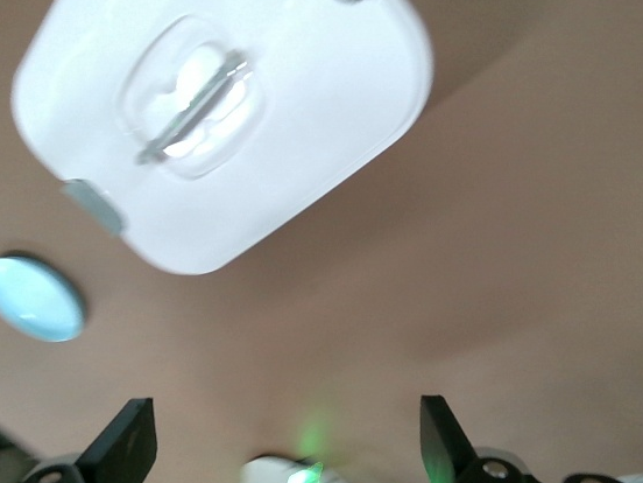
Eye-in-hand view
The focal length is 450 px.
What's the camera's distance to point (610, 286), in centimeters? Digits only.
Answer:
51.3
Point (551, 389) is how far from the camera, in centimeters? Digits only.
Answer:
62.0
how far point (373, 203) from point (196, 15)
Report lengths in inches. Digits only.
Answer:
11.4
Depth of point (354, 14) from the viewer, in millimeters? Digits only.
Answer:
284
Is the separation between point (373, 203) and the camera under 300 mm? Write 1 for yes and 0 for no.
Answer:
0
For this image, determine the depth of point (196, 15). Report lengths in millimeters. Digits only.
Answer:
308
